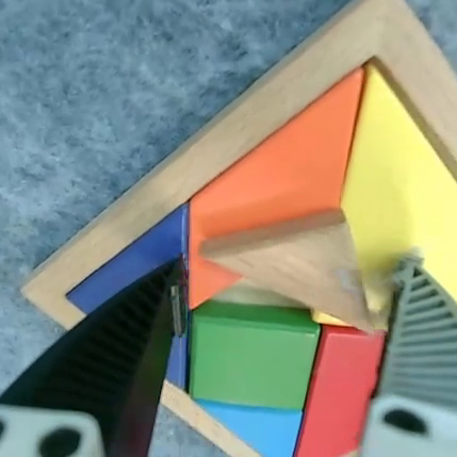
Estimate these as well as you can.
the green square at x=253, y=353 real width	35 millimeters
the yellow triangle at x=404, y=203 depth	112 millimeters
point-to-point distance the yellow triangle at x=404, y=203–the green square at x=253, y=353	60 millimeters
